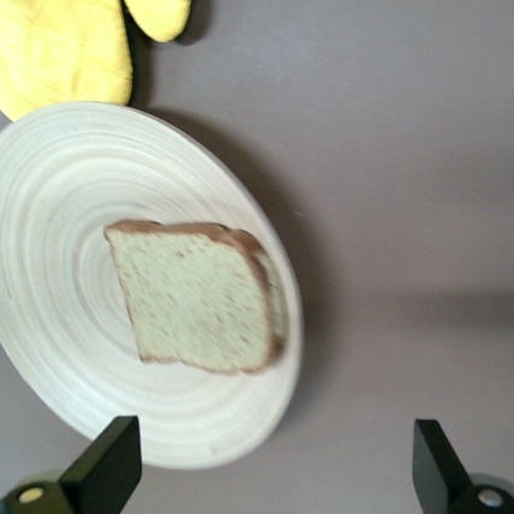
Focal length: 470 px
**In this camera frame, is the yellow quilted oven mitt at [46, 35] above or below where the gripper is pointing, i.e. should it move up or down?**
Shift up, then it points at the yellow quilted oven mitt at [46, 35].

**Before grasping the plate at [77, 167], does the gripper need to go left? Answer yes or no.**
yes

**Estimate the distance between the fingertips and the bread at [201, 282]. (in m) Round it.**
roughly 0.17 m

**How far past the fingertips, in the pointing direction, is the plate at [77, 167] in m? Round it.**
0.19 m from the fingertips.

